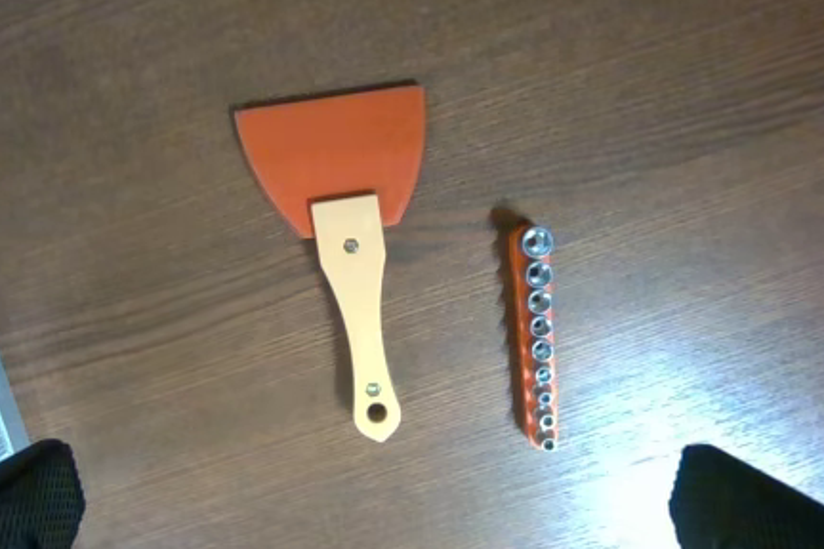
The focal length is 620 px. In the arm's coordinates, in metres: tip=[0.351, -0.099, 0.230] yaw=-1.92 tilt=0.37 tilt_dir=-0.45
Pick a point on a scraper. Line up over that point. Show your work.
Scraper: at (350, 208)
Where the gripper would land: (354, 285)
Error right in the image ≈ -0.002 m
Error up in the image ≈ 0.039 m
Image right, in the arm's axes = (cos(yaw), sin(yaw)) = (cos(-1.92), sin(-1.92)) = (-0.342, -0.940)
Image up, in the arm's axes = (-sin(yaw), cos(yaw)) = (0.940, -0.342)
Move = error right * image right + error up * image up = -0.002 * (-0.342, -0.940) + 0.039 * (0.940, -0.342) = (0.037, -0.011) m
New position = tip + move = (0.351, -0.099) + (0.037, -0.011) = (0.388, -0.110) m
Distance to move = sqrt(0.037^2 + (-0.011)^2) = 0.039 m
Lined up to begin with (within 0.02 m)? 0.039 >= 0.02, so no
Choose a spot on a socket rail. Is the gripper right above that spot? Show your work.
Socket rail: at (533, 342)
Where the gripper would land: (354, 285)
Error right in the image ≈ 0.094 m
Error up in the image ≈ -0.031 m
Image right, in the arm's axes = (cos(yaw), sin(yaw)) = (cos(-1.92), sin(-1.92)) = (-0.342, -0.940)
Image up, in the arm's axes = (-sin(yaw), cos(yaw)) = (0.940, -0.342)
Move = error right * image right + error up * image up = 0.094 * (-0.342, -0.940) + (-0.031) * (0.940, -0.342) = (-0.061, -0.078) m
New position = tip + move = (0.351, -0.099) + (-0.061, -0.078) = (0.290, -0.177) m
Distance to move = sqrt((-0.061)^2 + (-0.078)^2) = 0.099 m
Lined up (within 0.02 m)? 0.099 >= 0.02, so no
